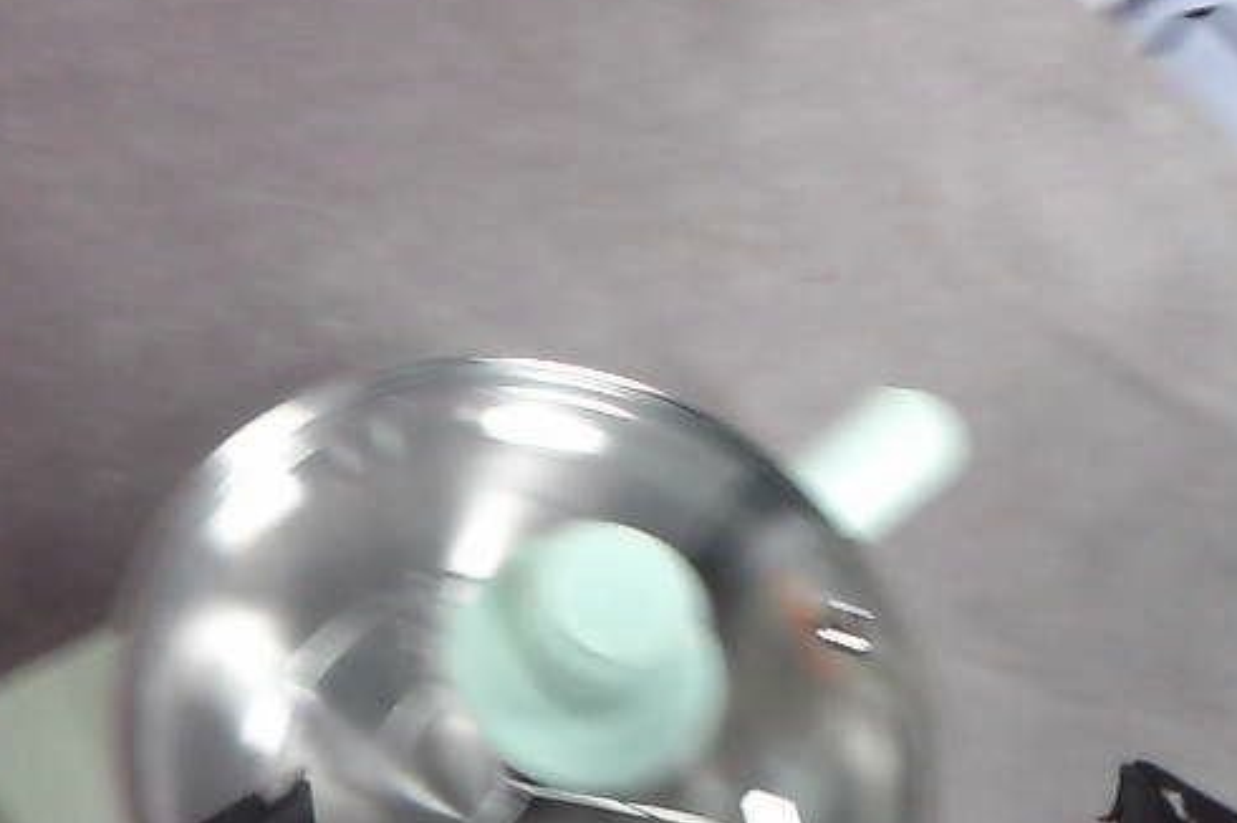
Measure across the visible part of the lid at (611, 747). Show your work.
Real size: about 14.9 cm
Endpoints: (130, 747), (920, 747)
Size in the image = 920 - 130 = 790 px
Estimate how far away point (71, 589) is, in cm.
34.2
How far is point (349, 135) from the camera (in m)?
0.467
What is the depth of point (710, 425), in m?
0.265
